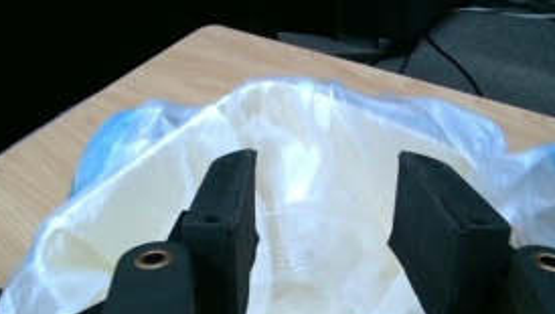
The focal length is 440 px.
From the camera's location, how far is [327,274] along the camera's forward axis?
27.5 centimetres

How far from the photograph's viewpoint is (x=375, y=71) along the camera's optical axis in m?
0.493

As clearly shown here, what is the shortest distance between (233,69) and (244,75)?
22mm

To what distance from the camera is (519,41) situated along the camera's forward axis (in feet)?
5.395

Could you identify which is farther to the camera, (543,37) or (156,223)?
(543,37)

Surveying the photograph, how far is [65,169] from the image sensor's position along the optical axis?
18.15 inches

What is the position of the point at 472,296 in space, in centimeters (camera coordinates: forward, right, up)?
(7.4, 3.3, -2.4)

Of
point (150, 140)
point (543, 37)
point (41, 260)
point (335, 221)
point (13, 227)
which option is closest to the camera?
point (41, 260)

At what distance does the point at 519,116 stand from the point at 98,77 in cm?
96.3

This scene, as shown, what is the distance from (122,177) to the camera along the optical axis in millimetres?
218

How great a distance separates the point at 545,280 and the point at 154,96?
0.511m

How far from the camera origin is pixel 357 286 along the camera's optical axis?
0.266 meters

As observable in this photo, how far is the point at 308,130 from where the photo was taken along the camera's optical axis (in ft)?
0.816

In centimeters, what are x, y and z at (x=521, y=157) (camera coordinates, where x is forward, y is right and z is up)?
(15.1, 8.5, 0.0)

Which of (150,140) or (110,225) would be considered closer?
(110,225)

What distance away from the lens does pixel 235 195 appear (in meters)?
0.083

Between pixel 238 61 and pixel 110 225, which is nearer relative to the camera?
pixel 110 225

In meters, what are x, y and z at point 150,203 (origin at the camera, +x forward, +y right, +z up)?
(0.225, -0.064, -0.024)

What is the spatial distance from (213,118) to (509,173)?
0.488 ft

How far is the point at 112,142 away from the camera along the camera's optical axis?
24.0 centimetres

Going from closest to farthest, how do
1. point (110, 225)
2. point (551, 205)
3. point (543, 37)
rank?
point (551, 205) < point (110, 225) < point (543, 37)

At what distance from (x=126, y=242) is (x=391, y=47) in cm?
159.7

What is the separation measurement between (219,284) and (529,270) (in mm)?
49
